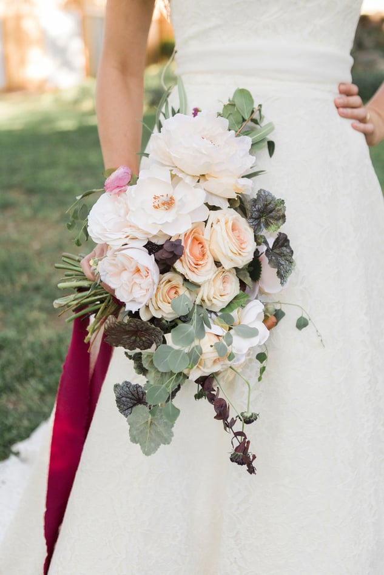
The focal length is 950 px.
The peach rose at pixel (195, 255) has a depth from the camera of 124.7 cm.
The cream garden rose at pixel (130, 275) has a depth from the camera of 123.3 cm.
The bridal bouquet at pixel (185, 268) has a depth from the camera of 123.9 cm.
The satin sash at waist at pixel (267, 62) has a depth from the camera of 141.0 cm.
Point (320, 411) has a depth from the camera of 139.0 cm.
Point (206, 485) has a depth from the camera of 146.8 cm.
